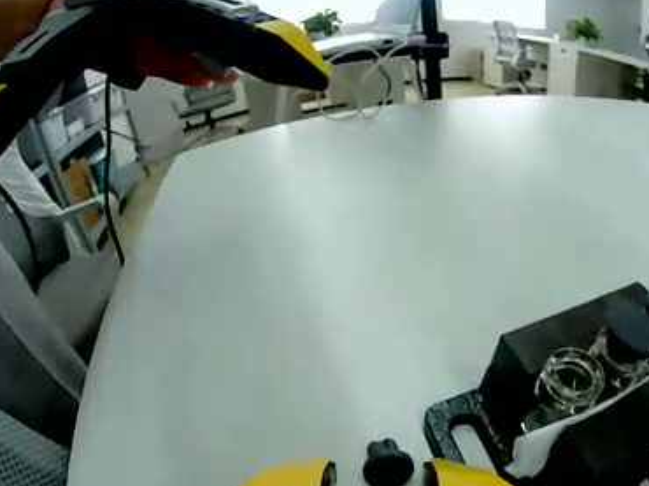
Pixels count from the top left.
Measured in 3D, the distance from the vise located at <616, 420> to the surface at <318, 292> is 17.0 cm.
The distance from the camera to the loose rubber stopper located at <386, 465> is 11.3 cm.
A straight line from the surface at <556, 148> to the loose rubber stopper located at <386, 465> would be 40.1 cm long.
The camera is separated from the surface at <206, 364> by 18.5 cm.
As far as I can tell, the surface at <623, 234> is 21.7 cm from the camera.
